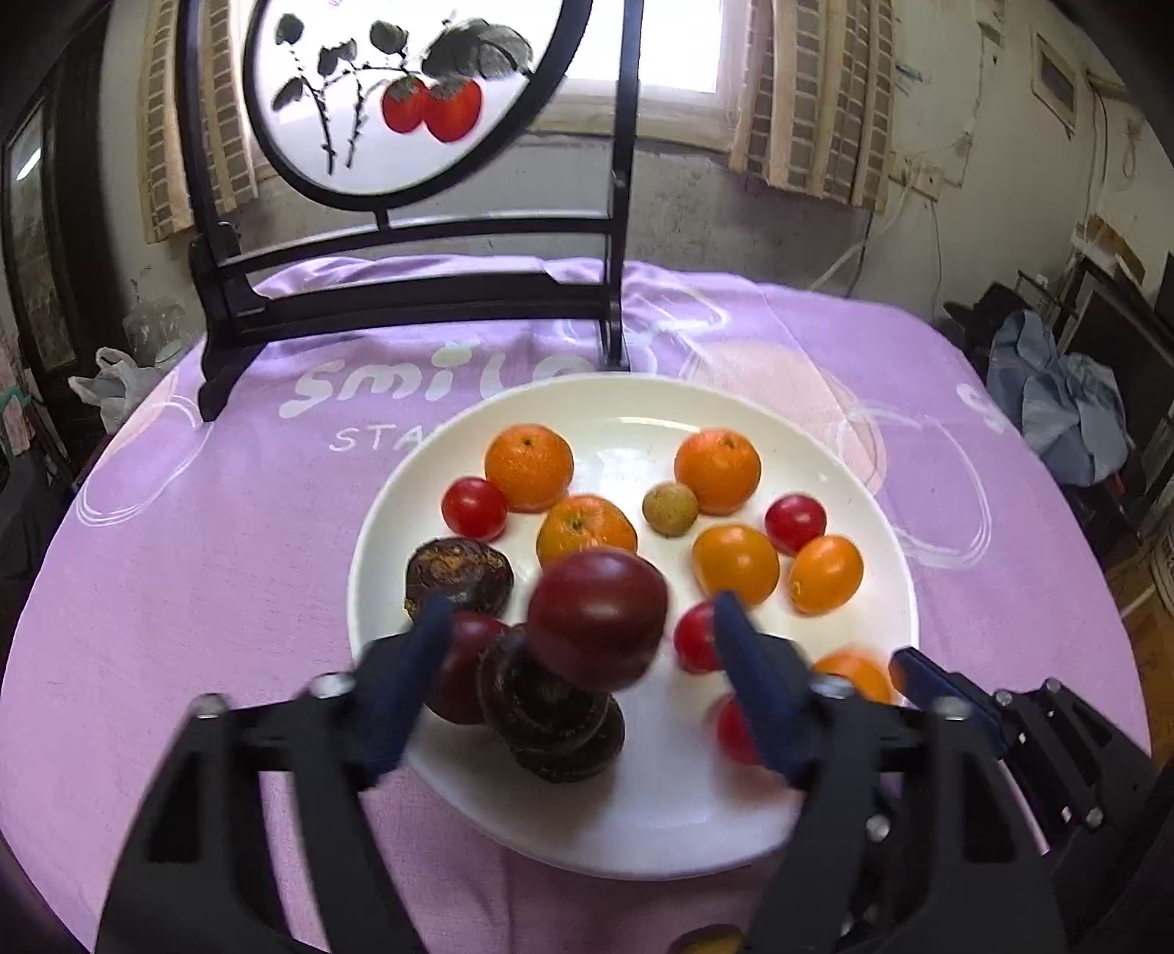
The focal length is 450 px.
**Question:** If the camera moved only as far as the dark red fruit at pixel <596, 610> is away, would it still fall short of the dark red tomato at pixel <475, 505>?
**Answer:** yes

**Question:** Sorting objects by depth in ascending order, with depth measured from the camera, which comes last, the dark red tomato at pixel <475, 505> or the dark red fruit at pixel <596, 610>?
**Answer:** the dark red tomato

